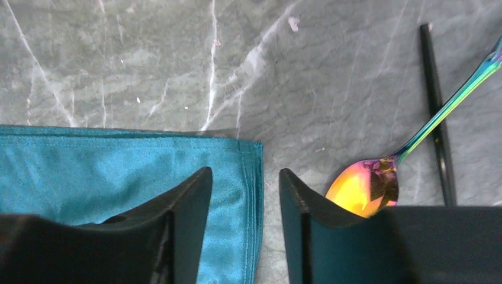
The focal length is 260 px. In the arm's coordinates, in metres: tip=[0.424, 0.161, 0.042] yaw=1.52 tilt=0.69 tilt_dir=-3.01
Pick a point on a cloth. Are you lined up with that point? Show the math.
Cloth: pixel (80, 174)
Spot straight below the gripper: (253, 160)
Error right in the picture ≈ -0.133 m
Error up in the picture ≈ -0.015 m
Picture right, in the arm's axes = (cos(yaw), sin(yaw)) = (cos(1.52), sin(1.52)) = (0.051, 0.999)
Picture up, in the arm's axes = (-sin(yaw), cos(yaw)) = (-0.999, 0.051)
Move = error right × picture right + error up × picture up = -0.133 × (0.051, 0.999) + (-0.015) × (-0.999, 0.051) = (0.008, -0.134) m
Target = tip + move = (0.424, 0.161) + (0.008, -0.134) = (0.432, 0.027) m
Distance to move = √(0.008² + (-0.134)²) = 0.134 m
Lined up (within 0.02 m)? 0.134 ≥ 0.02, so no
